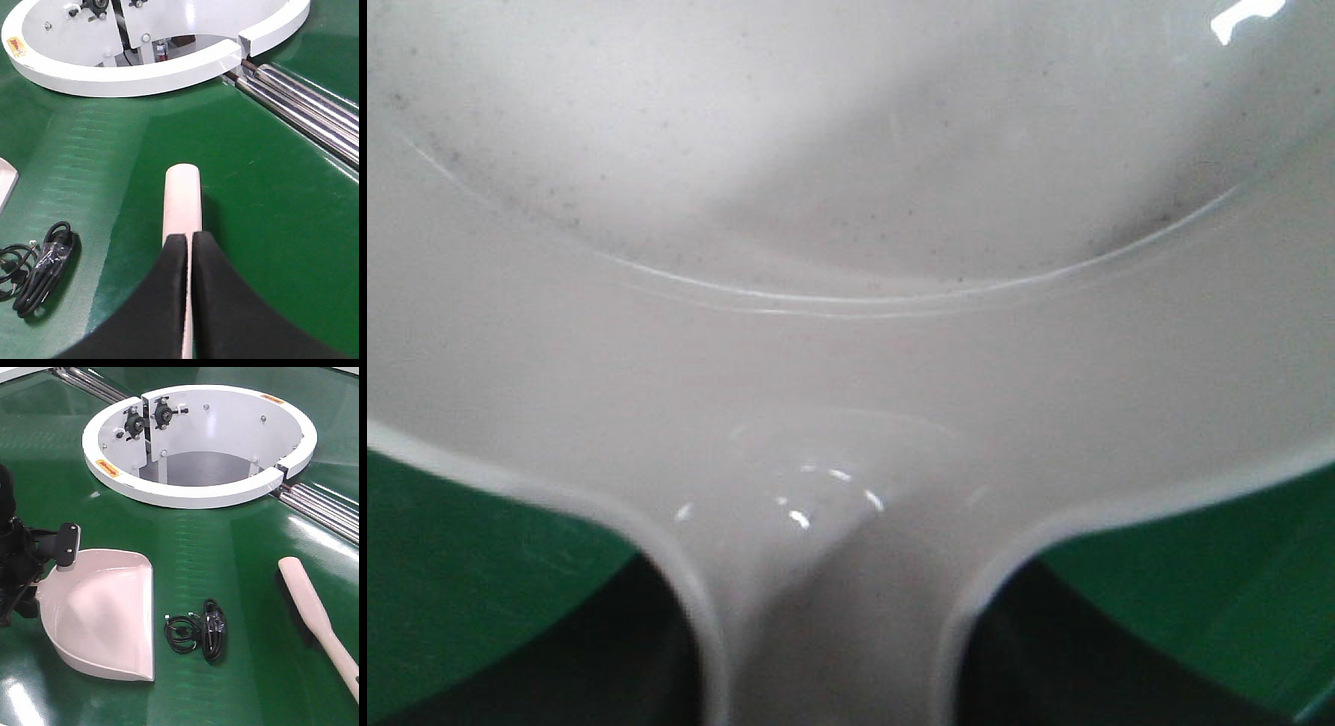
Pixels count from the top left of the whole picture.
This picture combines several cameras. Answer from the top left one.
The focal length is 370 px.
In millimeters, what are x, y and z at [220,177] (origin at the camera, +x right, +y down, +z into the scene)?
(53, -2, 468)

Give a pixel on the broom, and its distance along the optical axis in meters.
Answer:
[182, 198], 0.378 meters

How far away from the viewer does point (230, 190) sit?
0.452 m

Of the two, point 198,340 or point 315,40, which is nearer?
point 198,340

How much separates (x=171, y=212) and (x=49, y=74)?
1.224 feet

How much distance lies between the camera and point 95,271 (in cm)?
40.2

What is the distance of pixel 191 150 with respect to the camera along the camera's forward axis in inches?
19.92

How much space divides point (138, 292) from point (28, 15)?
0.851 meters

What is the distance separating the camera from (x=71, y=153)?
1.740ft

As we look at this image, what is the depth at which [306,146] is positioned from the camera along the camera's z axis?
48.5 centimetres

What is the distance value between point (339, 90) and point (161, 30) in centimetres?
66.5

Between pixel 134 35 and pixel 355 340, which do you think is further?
pixel 134 35

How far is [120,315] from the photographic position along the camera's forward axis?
74mm

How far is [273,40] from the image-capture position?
0.635 meters

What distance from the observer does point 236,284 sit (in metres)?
0.089

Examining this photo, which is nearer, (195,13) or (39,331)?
(39,331)

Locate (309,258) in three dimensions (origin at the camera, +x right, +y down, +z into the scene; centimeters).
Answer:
(13.3, 8.1, 38.1)

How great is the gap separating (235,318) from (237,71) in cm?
58.9
